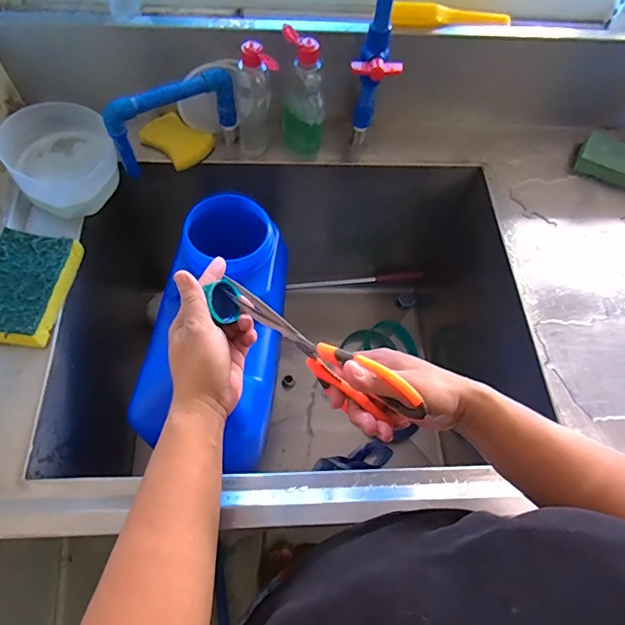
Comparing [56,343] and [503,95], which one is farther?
[503,95]

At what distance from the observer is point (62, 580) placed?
702mm

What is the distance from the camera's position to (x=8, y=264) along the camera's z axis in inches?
20.85

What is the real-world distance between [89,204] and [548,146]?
738 mm

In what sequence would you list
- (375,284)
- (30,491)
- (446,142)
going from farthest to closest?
(375,284)
(446,142)
(30,491)

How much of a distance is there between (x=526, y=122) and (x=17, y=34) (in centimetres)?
79.3

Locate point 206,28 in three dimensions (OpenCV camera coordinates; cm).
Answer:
(-14.3, -38.0, 59.8)

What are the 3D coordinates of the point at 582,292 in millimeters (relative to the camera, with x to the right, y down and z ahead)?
(374, -27, 629)

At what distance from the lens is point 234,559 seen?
1113 mm

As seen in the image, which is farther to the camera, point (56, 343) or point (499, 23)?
point (499, 23)

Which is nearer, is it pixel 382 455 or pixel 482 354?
pixel 482 354

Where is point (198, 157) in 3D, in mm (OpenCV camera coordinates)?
(-173, -233, 671)

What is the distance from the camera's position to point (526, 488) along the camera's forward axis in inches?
14.86

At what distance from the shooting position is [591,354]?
0.582 m

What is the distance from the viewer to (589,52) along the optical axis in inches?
26.94

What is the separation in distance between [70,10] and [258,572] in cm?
121.8

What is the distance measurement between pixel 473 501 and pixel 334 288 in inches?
23.89

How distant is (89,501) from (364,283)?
697mm

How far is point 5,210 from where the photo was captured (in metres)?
0.593

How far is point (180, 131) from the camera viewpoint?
67.9 cm

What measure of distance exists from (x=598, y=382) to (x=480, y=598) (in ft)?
1.490

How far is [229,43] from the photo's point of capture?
617 millimetres

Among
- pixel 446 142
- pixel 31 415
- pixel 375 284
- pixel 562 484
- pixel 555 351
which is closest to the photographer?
pixel 562 484
